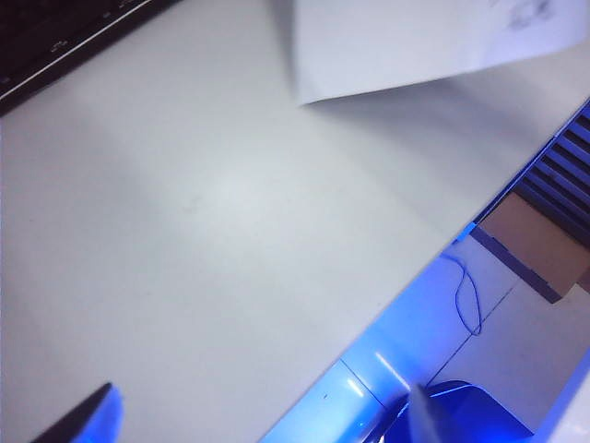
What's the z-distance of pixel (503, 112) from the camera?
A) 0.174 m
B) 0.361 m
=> B) 0.361 m
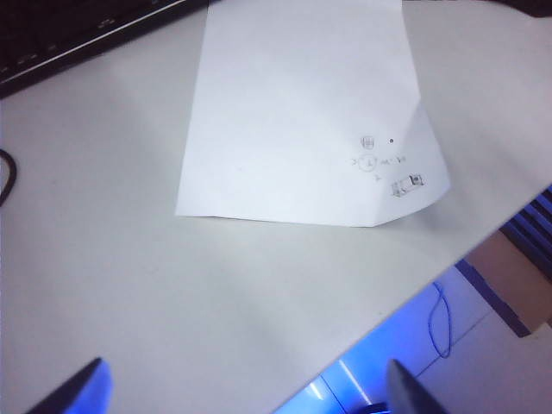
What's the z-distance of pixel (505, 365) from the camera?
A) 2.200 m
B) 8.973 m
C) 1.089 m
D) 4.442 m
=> C) 1.089 m
